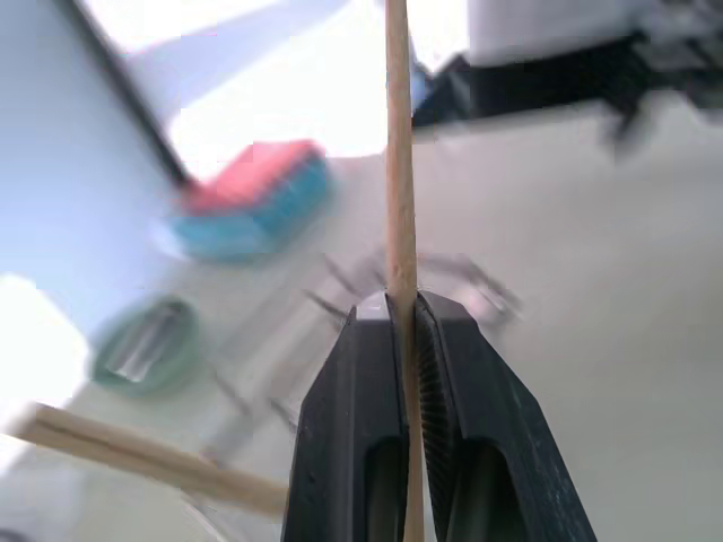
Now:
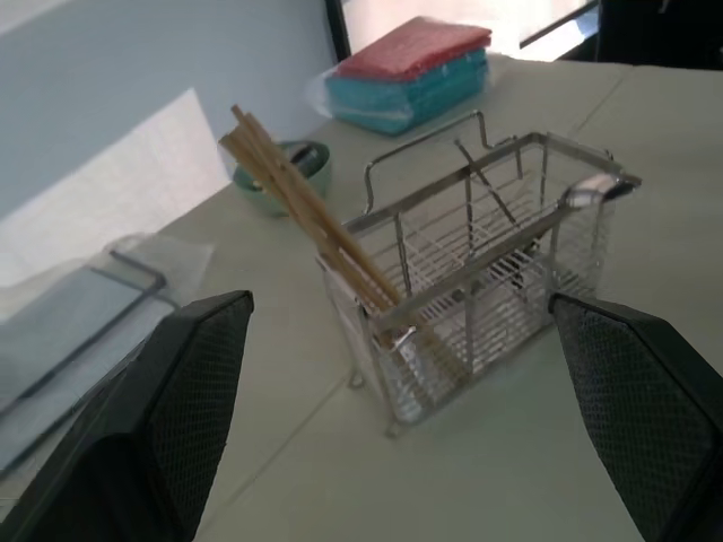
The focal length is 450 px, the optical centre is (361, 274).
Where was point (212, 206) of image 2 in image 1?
[74, 409]
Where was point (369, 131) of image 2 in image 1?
[235, 267]
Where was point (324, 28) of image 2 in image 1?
[164, 173]
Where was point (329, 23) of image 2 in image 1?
[167, 166]
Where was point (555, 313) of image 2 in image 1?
on the gripper
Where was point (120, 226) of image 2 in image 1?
out of view
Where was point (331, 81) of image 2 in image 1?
[180, 229]
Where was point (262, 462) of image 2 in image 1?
out of view
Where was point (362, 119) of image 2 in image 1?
[222, 258]
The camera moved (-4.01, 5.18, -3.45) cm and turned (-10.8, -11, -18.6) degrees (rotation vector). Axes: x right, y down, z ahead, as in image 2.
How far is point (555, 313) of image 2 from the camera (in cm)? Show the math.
Same point in image 1: it moves with the camera, so can't triangulate
Depth by eye ≈ 10.2 cm
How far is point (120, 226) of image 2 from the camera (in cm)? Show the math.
Same point in image 1: out of view, so can't triangulate
Depth by eye ≈ 75.7 cm
